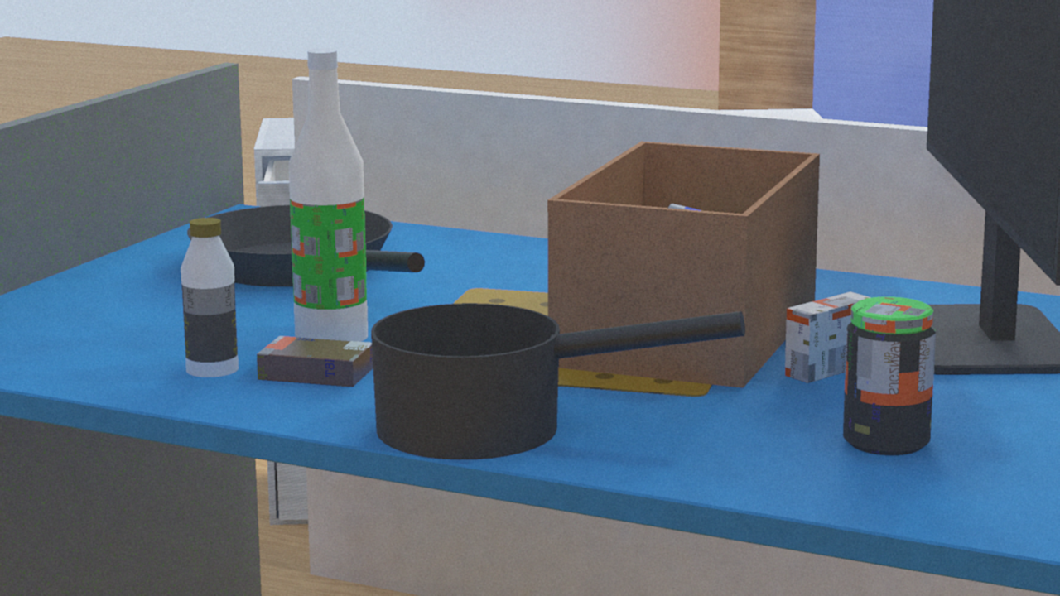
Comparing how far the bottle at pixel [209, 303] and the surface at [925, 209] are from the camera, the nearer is the bottle at pixel [209, 303].
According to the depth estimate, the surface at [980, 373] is 2.06 m from the camera.
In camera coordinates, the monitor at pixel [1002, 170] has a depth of 2.04 m.
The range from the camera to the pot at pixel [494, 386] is 1.82 m.
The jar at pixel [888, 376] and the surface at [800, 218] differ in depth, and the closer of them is the jar at pixel [888, 376].
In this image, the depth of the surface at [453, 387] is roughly 1.82 m.
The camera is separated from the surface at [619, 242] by 2.03 m.
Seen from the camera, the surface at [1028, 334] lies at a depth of 2.16 m.
